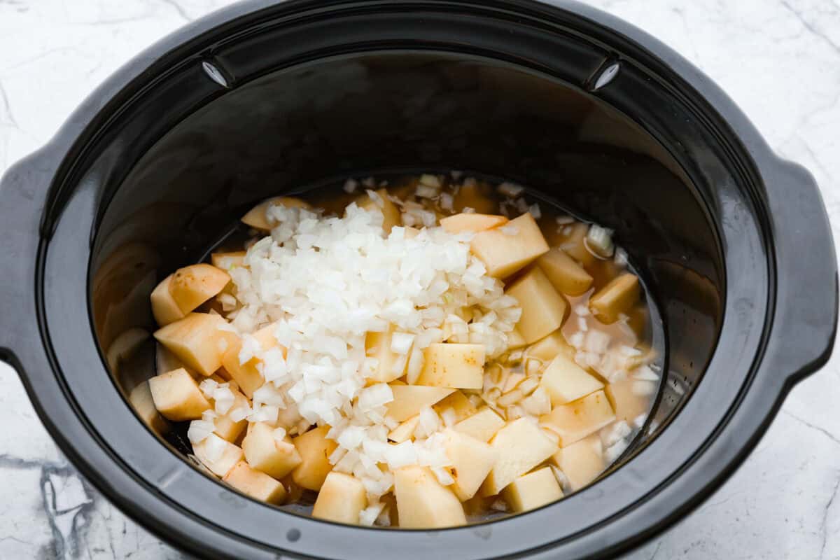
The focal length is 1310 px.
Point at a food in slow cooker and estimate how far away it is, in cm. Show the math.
Pixel: (404, 354)
Edge pixels: (160, 358), (652, 350)
Apparent size = sqrt((652 - 160)**2 + (358 - 350)**2) = 492 px
True size ~ 24.0 cm
Distance = focal length * true size / apparent size = 1310 * 24.0 / 492 = 63.9 cm
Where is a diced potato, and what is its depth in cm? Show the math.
Pixel: (197, 341)
Edge pixels: (155, 332), (227, 348)
Apparent size = sqrt((227 - 155)**2 + (348 - 332)**2) = 74 px
True size ~ 3.6 cm
Distance = focal length * true size / apparent size = 1310 * 3.6 / 74 = 63.7 cm
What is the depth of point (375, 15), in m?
0.617
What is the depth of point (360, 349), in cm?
62.8
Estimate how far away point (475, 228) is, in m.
0.674
